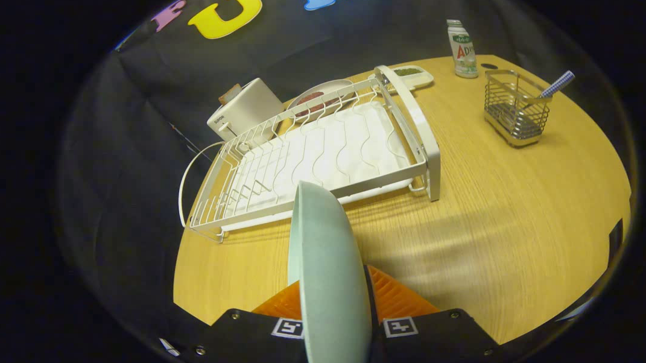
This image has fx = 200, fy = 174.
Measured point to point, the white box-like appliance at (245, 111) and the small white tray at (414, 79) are 42.8 cm apart.
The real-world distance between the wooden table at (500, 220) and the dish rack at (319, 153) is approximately 30.8 cm.
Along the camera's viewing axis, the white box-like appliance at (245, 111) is 42.8 cm out.
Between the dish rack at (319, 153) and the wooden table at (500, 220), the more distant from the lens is the dish rack.
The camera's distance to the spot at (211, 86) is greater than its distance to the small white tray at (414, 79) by 26.1 cm.
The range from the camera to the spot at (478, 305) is 10.2 cm.
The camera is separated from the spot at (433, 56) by 51.2 cm.
